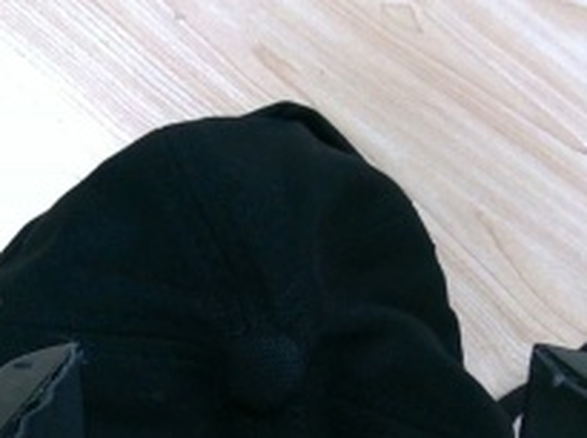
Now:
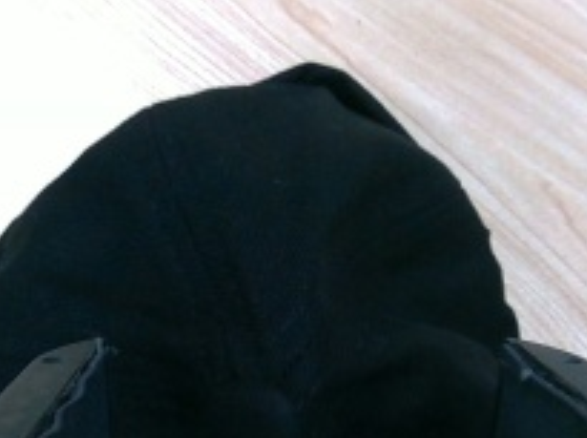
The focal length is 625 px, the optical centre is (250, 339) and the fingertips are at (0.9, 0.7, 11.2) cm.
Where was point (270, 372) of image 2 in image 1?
[279, 324]
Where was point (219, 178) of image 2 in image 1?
[224, 184]
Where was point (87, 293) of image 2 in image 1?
[118, 271]
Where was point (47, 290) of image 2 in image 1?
[81, 270]
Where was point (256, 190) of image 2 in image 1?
[254, 195]
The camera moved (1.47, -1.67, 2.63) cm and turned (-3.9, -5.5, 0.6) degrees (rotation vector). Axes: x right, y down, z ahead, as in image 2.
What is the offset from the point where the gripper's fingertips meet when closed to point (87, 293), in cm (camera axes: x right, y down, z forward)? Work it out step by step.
In image 1: (118, 271)
Lens distortion: small
Without the rotation = (118, 271) rotated by (3.9, 5.5, -0.6) degrees = (178, 230)
Shift in x = 178 − 87 = 91 px
Pixels from centre = 178 − 250 = -72 px
Depth = (focal length × move right − pixels from centre × move ahead) ÷ shift = (625 × 1.47 − (-72) × 2.63) ÷ 91 = (918.75 − (-189.36)) ÷ 91 = 1108.11 ÷ 91 = 12.2 cm
Right of the camera = (x − centre x) × depth ÷ focal length = (87 − 250) × 12.2 ÷ 625 = -3.2 cm
Down from the camera = (y − centre y) × depth ÷ focal length = (293 − 339) × 12.2 ÷ 625 = -0.9 cm
From the fingertips = (right, down, depth) − fingertips = (-3.2, -0.9, 12.2) − (0.9, 0.7, 11.2) = (-4.1, -1.6, 1.0) cm
Between the fingers? maybe
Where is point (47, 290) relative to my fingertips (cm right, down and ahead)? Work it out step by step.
In image 1: (81, 270)
Lens distortion: small
Without the rotation = (81, 270) rotated by (3.9, 5.5, -0.6) degrees = (142, 230)
Shift in x = 142 − 47 = 95 px
Pixels from centre = 142 − 250 = -108 px
Depth = (focal length × move right − pixels from centre × move ahead) ÷ shift = (625 × 1.47 − (-108) × 2.63) ÷ 95 = (918.75 − (-284.04)) ÷ 95 = 1202.79 ÷ 95 = 12.7 cm
Right of the camera = (x − centre x) × depth ÷ focal length = (47 − 250) × 12.7 ÷ 625 = -4.1 cm
Down from the camera = (y − centre y) × depth ÷ focal length = (290 − 339) × 12.7 ÷ 625 = -1.0 cm
From the fingertips = (right, down, depth) − fingertips = (-4.1, -1.0, 12.7) − (0.9, 0.7, 11.2) = (-5.0, -1.7, 1.5) cm
Between the fingers? no
